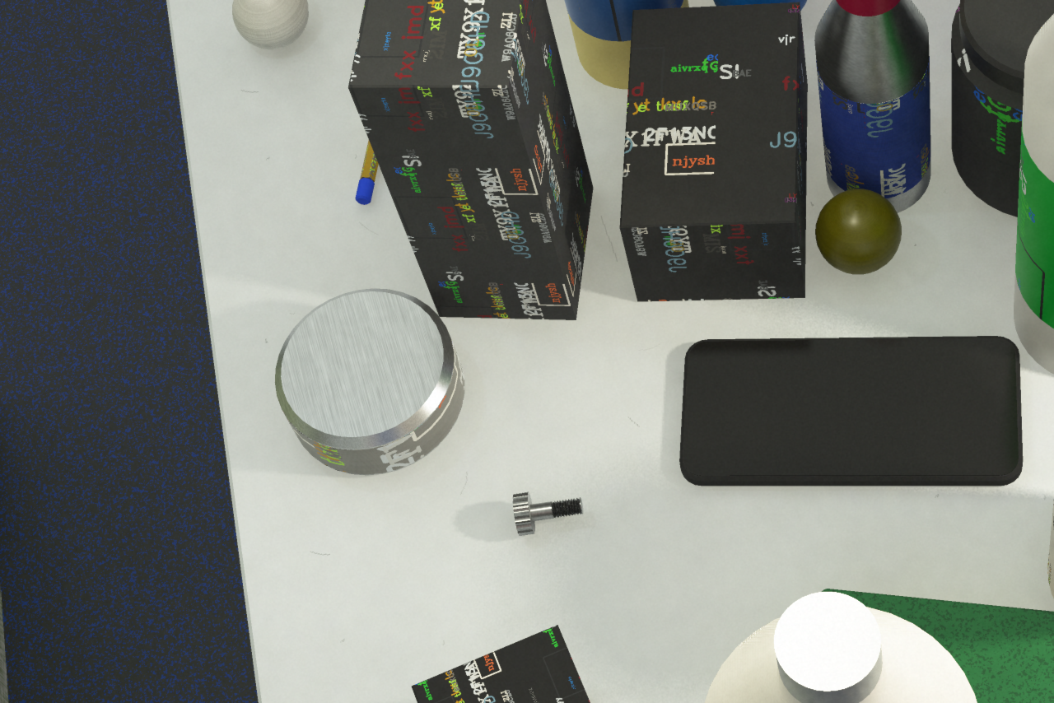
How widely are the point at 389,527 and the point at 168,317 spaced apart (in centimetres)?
92.5

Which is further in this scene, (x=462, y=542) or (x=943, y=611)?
(x=462, y=542)

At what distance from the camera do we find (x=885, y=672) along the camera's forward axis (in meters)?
0.641

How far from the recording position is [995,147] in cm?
99.6

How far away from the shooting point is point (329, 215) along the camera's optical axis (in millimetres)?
1108

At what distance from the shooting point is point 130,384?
6.149 feet

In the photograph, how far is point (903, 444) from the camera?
0.985 meters

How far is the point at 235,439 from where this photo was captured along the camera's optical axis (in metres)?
1.053

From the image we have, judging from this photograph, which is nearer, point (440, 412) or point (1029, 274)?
point (1029, 274)

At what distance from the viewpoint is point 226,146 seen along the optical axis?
3.741 ft

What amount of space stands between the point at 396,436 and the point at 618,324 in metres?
0.124

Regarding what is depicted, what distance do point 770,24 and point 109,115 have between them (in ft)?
3.623

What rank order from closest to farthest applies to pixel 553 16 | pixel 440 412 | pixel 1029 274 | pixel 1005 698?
pixel 1005 698 → pixel 1029 274 → pixel 440 412 → pixel 553 16

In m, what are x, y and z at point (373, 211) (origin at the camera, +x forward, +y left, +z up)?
(1.105, 0.077, 0.070)

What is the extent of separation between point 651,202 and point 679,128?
0.042 meters

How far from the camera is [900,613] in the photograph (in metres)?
0.917

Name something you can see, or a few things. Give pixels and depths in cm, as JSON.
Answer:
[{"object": "can", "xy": [370, 381], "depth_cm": 101.5}, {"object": "bolt", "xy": [540, 511], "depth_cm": 99.3}]

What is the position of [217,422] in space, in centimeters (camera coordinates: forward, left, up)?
(184.1, 25.7, -5.9)
